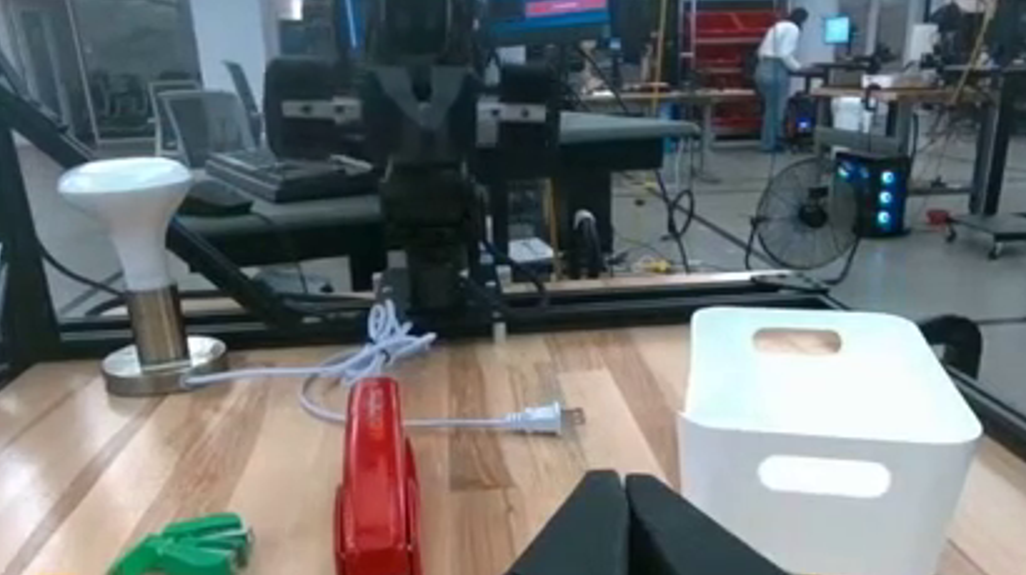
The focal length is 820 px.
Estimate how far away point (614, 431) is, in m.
0.564
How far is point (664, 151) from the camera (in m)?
1.322
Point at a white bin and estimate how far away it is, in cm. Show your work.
Pixel: (827, 436)
Opposite edges: (678, 427), (969, 458)
Apparent size = √((969 - 678)² + (458 - 427)²) = 293 px
Physical size ≈ 13.0 cm
Depth = focal length · physical size / apparent size = 820 · 13.0 / 293 = 36.4 cm
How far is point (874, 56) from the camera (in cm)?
453.2
